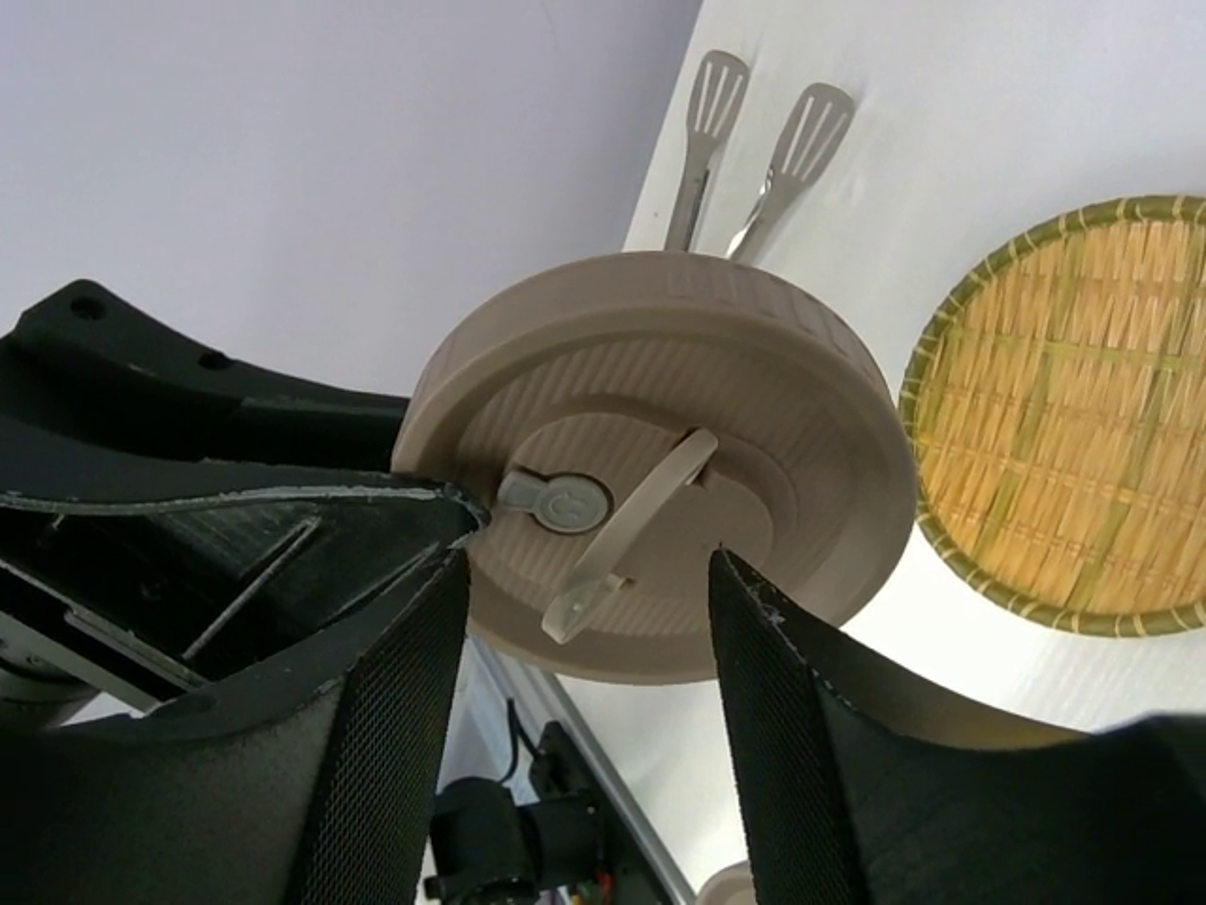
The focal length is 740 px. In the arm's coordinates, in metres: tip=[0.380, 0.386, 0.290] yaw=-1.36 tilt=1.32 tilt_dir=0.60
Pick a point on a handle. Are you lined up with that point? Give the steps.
Handle: at (592, 579)
Spot straight below the gripper: (684, 566)
Gap right in the image ≈ -0.012 m
Gap up in the image ≈ -0.003 m
Image right, in the arm's axes = (cos(yaw), sin(yaw)) = (cos(-1.36), sin(-1.36)) = (0.209, -0.978)
Image up, in the arm's axes = (-sin(yaw), cos(yaw)) = (0.978, 0.209)
Move = gap right × image right + gap up × image up = -0.012 × (0.209, -0.978) + (-0.003) × (0.978, 0.209) = (-0.005, 0.011) m
New position = tip + move = (0.380, 0.386) + (-0.005, 0.011) = (0.375, 0.397) m
Length of the move = √((-0.005)² + 0.011²) = 0.012 m
Lined up (within 0.02 m)? 0.012 < 0.02, so yes
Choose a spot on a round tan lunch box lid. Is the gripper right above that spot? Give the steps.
Round tan lunch box lid: at (713, 413)
Spot straight below the gripper: (684, 566)
Gap right in the image ≈ 0.021 m
Gap up in the image ≈ 0.028 m
Image right, in the arm's axes = (cos(yaw), sin(yaw)) = (cos(-1.36), sin(-1.36)) = (0.209, -0.978)
Image up, in the arm's axes = (-sin(yaw), cos(yaw)) = (0.978, 0.209)
Move = gap right × image right + gap up × image up = 0.021 × (0.209, -0.978) + 0.028 × (0.978, 0.209) = (0.032, -0.015) m
New position = tip + move = (0.380, 0.386) + (0.032, -0.015) = (0.412, 0.371) m
Length of the move = √(0.032² + (-0.015)²) = 0.035 m
Lined up (within 0.02 m)? 0.035 ≥ 0.02, so no
